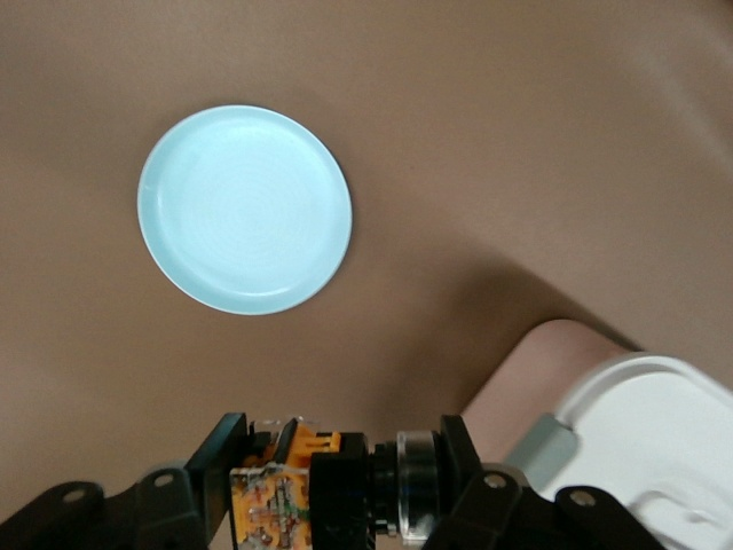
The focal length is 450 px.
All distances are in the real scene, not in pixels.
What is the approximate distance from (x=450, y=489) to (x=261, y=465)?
0.187ft

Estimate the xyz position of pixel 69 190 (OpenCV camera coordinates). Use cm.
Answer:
(-26.8, -7.9, 39.2)

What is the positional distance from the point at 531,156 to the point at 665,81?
13.7cm

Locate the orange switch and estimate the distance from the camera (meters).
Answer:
(332,493), 0.128 meters

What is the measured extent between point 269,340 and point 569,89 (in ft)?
1.219

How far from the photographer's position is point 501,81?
394mm

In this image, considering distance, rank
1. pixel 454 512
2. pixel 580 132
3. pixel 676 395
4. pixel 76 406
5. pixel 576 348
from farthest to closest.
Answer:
pixel 76 406
pixel 580 132
pixel 576 348
pixel 676 395
pixel 454 512

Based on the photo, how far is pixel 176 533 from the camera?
0.085 meters

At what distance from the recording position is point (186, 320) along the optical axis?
0.438m

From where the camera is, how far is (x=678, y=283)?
0.469m

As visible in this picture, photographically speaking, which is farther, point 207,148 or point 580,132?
point 580,132

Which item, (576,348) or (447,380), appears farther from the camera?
(447,380)

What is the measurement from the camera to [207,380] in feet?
1.510

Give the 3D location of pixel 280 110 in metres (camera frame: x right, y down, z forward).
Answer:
(-0.079, -0.148, 0.387)

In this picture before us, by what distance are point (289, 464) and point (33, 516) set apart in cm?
6.1

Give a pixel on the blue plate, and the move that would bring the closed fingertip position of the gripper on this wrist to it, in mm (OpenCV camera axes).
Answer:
(243,211), offset (-106, -125, 242)

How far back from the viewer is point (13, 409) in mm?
453

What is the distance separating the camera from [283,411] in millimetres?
479

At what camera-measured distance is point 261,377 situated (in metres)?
0.464
